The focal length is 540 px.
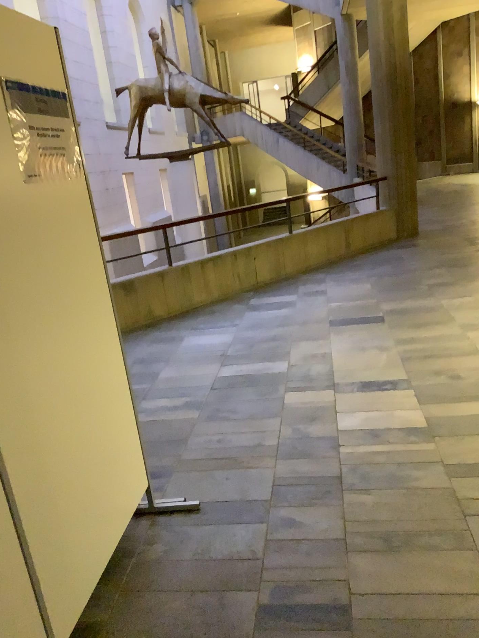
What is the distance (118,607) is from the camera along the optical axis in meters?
1.87

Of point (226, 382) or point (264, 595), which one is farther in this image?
point (226, 382)

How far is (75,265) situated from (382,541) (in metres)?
1.49

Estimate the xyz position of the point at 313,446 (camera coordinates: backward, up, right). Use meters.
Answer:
(-2.73, -0.64, 0.37)

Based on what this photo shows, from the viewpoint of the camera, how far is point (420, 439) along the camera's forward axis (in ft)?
8.68

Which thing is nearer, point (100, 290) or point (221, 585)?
point (221, 585)

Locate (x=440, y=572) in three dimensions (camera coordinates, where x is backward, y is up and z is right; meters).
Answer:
(-1.84, -0.85, 0.67)

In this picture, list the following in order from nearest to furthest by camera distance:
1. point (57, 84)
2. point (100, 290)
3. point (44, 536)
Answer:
1. point (44, 536)
2. point (57, 84)
3. point (100, 290)

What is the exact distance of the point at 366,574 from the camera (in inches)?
73.8

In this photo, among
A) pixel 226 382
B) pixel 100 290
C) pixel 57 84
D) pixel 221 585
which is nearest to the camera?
pixel 57 84

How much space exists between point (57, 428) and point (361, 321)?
3245mm

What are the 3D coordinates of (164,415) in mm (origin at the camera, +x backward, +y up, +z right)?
(-3311, -589, -453)

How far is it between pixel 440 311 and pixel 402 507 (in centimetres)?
261

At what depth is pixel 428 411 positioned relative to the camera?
2.91 meters

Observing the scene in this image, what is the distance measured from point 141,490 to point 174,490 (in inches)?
9.8

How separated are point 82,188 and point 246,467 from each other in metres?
1.49

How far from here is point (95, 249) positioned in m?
2.06

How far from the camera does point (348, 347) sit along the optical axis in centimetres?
396

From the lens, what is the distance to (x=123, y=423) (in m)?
2.17

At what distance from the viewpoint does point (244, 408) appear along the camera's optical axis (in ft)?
10.7

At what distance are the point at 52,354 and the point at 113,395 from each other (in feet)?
1.60

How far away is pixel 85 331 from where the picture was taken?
75.1 inches

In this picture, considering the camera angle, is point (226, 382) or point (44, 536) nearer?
point (44, 536)
